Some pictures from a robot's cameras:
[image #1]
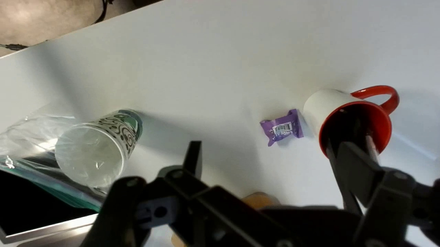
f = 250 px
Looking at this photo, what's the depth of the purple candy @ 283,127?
40.9 cm
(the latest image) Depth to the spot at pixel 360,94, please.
38.2 cm
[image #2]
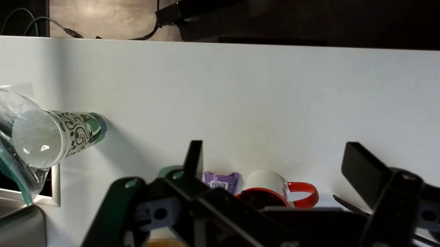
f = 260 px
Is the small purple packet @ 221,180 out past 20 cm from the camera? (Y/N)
Y
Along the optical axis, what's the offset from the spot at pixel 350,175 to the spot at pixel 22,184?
21.0 cm
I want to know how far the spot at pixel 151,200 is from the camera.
10.9 cm
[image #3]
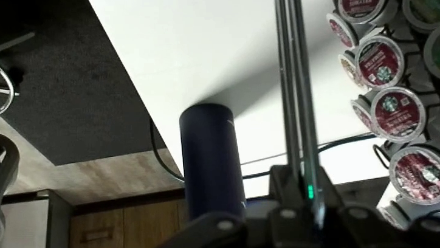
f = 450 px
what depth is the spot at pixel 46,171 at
270.7 cm
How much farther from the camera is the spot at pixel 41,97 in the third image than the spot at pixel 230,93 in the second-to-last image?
156.9 cm
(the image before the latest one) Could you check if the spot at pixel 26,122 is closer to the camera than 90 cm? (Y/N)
Y
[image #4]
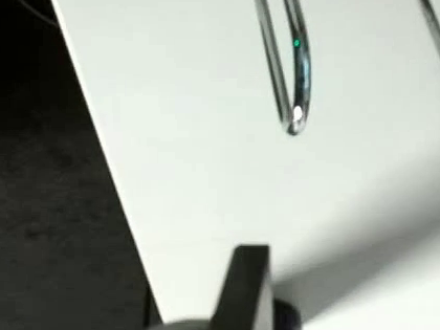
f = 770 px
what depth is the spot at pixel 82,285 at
213.6 cm
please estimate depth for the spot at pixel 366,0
48.3 cm
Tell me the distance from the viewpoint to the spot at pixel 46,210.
189.9 cm
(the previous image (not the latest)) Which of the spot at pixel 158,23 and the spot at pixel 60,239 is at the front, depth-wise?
The spot at pixel 158,23
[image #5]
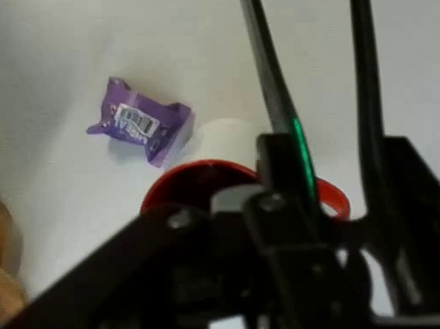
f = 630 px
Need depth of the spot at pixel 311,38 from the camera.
43.0 cm
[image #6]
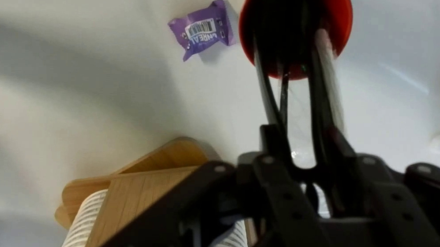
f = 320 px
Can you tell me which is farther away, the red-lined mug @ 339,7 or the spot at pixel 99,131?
The spot at pixel 99,131
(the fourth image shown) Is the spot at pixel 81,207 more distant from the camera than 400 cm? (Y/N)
N
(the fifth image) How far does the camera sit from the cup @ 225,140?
42.0 cm
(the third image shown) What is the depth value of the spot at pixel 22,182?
278.6 cm
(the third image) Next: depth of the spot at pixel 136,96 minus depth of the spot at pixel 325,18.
149.3 cm
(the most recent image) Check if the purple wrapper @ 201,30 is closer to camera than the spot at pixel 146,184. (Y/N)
Y
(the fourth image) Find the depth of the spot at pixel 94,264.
207.3 cm
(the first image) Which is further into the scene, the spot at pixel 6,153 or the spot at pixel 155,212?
The spot at pixel 6,153
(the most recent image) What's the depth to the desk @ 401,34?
35.6 cm
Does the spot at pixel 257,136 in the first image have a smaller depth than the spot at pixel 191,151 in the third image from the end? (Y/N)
Y
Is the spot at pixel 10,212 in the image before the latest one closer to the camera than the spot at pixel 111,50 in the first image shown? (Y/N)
N
